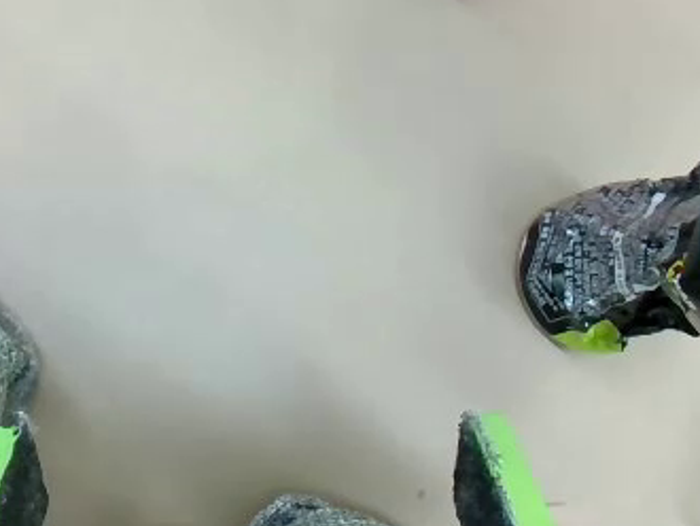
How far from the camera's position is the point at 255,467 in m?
0.252

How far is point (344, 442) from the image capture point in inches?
10.30

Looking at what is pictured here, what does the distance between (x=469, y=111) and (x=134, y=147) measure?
12.6cm

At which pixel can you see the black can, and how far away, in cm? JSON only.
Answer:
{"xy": [675, 255], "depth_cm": 19.5}

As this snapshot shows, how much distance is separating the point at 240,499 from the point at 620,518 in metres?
0.155

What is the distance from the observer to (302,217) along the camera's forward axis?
0.868 ft

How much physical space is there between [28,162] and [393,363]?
0.143m

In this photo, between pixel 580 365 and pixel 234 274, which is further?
pixel 580 365

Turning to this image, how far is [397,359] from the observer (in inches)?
10.62

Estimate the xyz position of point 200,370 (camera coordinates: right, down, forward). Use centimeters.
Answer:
(-4.9, 3.6, 25.0)

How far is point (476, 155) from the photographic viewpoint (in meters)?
0.287

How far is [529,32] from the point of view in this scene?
300mm

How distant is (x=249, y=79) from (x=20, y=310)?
0.112 m

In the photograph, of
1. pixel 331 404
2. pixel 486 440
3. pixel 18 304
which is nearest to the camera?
pixel 486 440

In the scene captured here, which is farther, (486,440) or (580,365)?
(580,365)

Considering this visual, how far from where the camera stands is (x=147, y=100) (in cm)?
25.3

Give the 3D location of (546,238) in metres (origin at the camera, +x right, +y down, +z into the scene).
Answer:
(0.071, -0.008, 0.273)

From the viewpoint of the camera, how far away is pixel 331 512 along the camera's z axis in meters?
0.246
